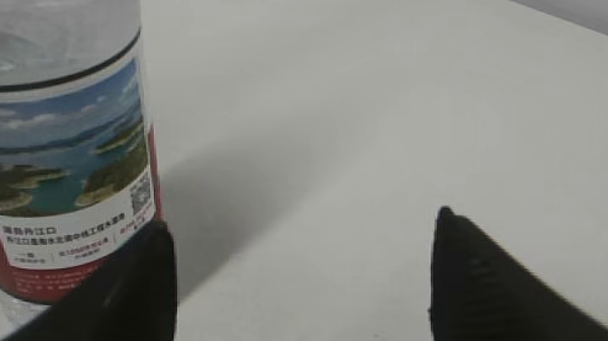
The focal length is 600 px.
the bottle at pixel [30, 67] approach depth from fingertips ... 4.7 cm.
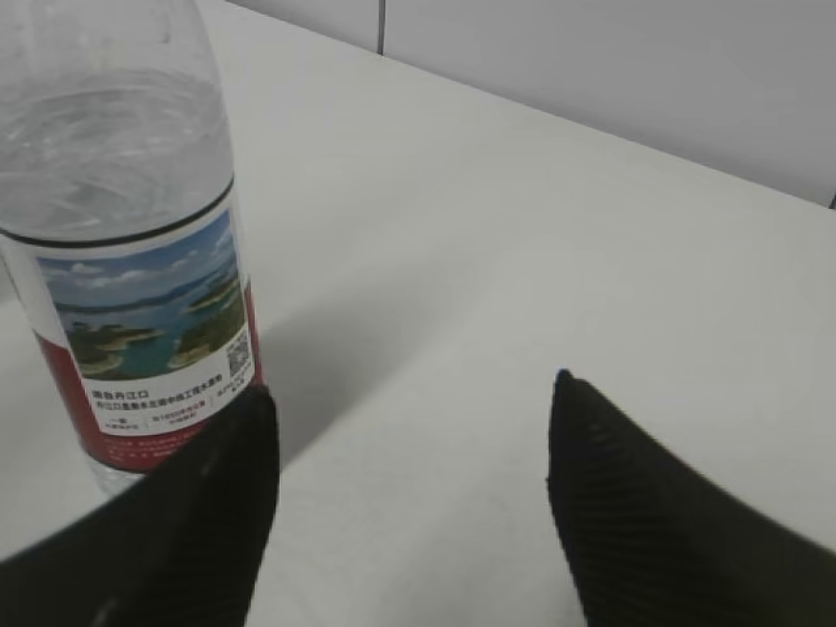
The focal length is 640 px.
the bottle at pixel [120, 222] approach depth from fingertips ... 4.7 cm.
